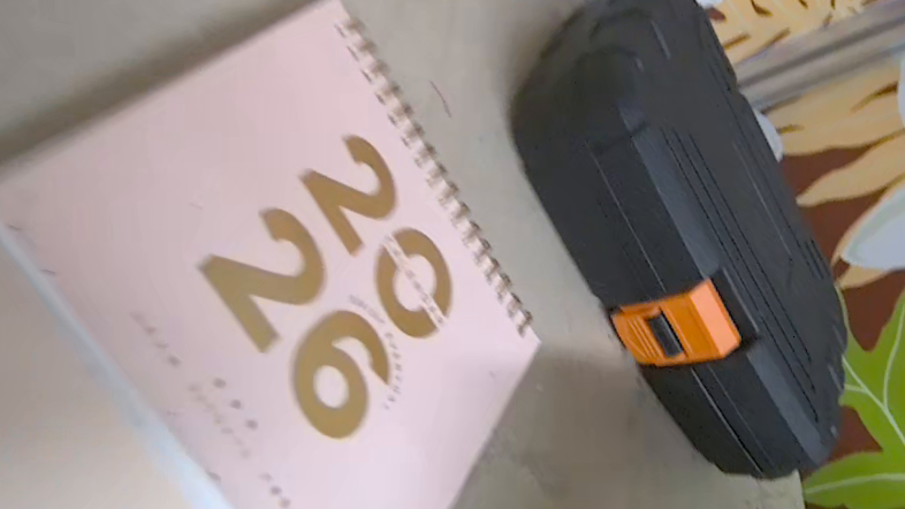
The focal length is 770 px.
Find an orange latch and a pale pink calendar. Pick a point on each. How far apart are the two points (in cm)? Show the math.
Orange latch: at (671, 331), depth: about 36.7 cm
Pale pink calendar: at (257, 253), depth: about 22.1 cm
Gap in the image plane: about 14.7 cm
Depth gap = 36.7 - 22.1 = 14.6 cm
Distance = sqrt(gap in the image plane^2 + depth gap^2) = sqrt(14.7^2 + 14.6^2) = 20.7 cm
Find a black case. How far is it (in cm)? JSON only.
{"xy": [640, 138], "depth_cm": 32.6}
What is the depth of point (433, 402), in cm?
26.1
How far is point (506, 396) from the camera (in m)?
0.292
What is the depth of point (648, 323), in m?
0.369
